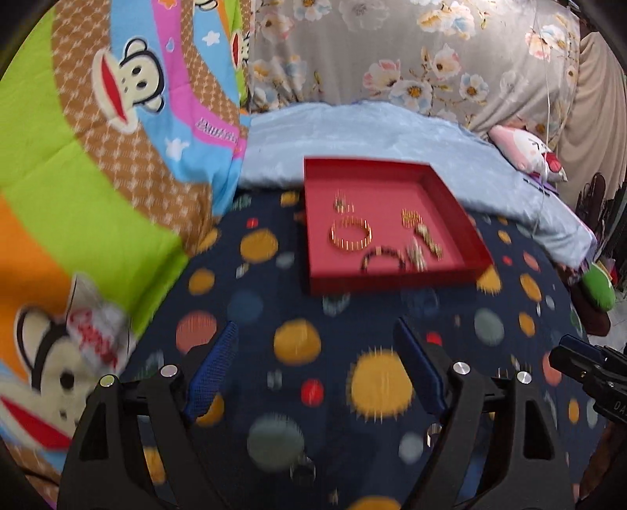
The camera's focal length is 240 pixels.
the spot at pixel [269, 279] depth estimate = 0.29 m
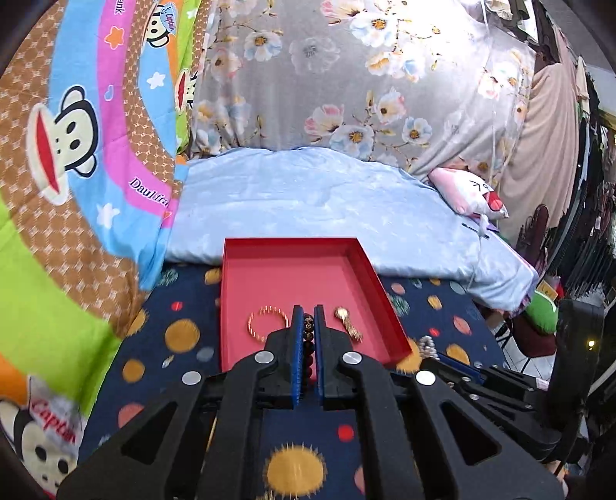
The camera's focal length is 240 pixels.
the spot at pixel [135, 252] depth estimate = 0.33 m
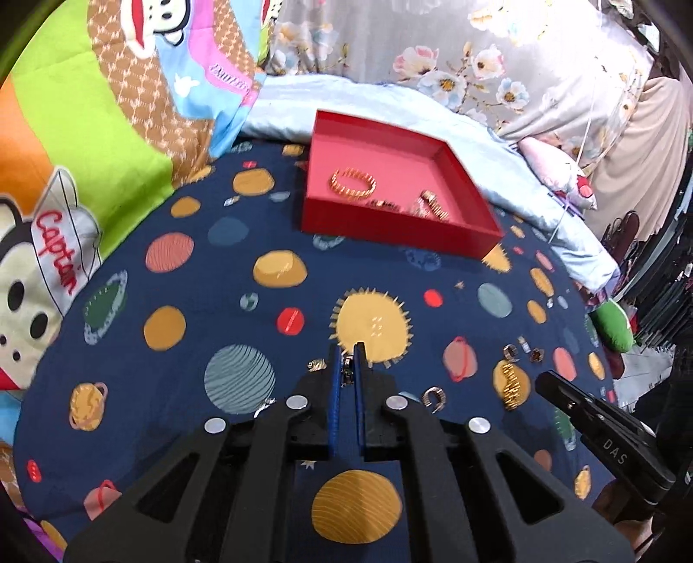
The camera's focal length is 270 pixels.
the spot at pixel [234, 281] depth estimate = 0.20 m
